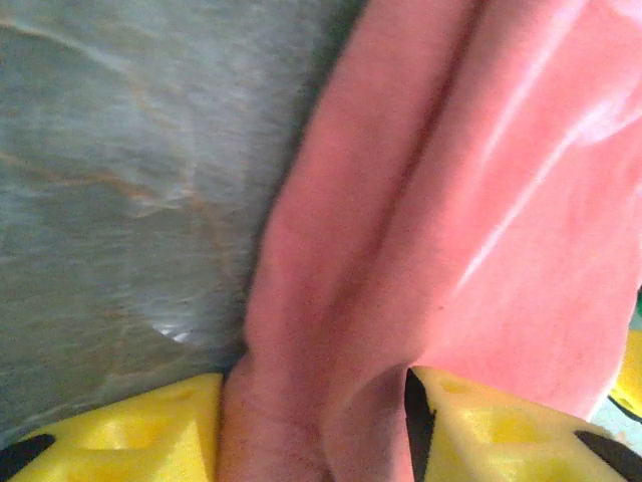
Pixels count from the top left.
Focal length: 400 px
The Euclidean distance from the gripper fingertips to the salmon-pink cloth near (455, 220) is 5.0 cm.
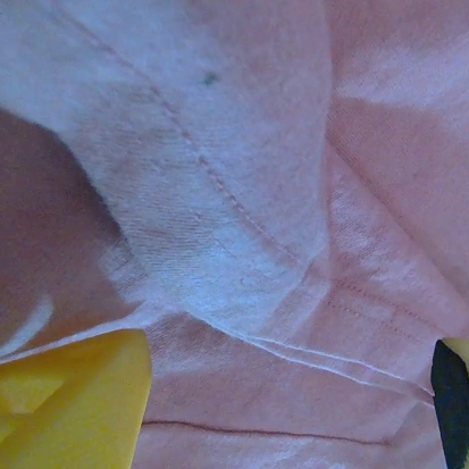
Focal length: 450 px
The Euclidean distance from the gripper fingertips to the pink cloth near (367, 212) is 5.3 cm.
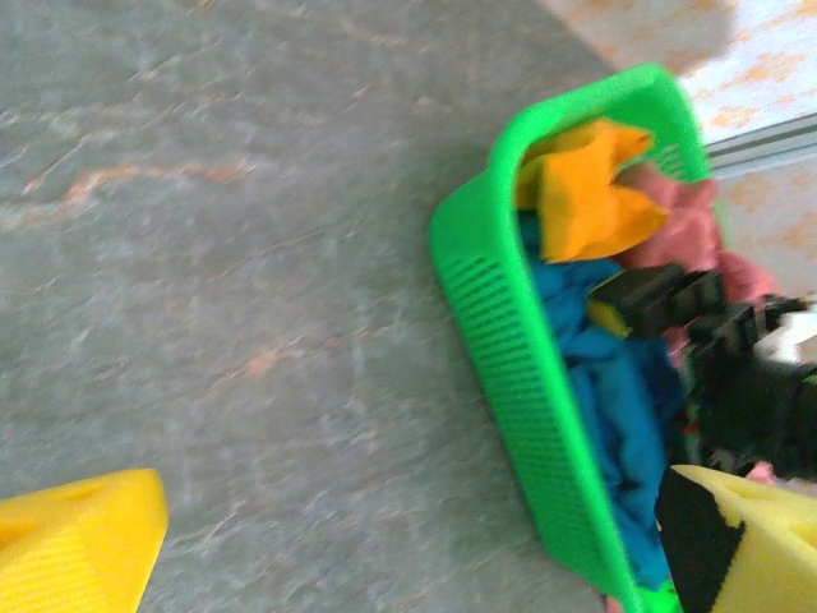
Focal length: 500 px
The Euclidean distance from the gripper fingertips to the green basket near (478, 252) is 20.1 cm.
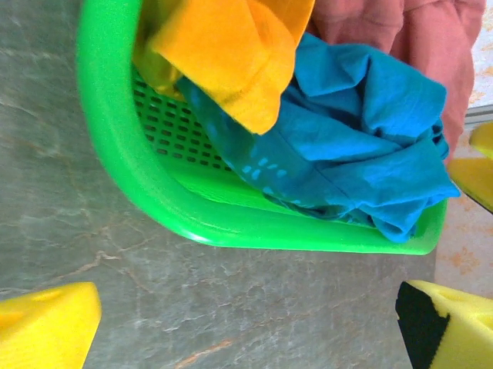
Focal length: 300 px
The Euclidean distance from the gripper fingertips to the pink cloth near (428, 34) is 27.1 cm.
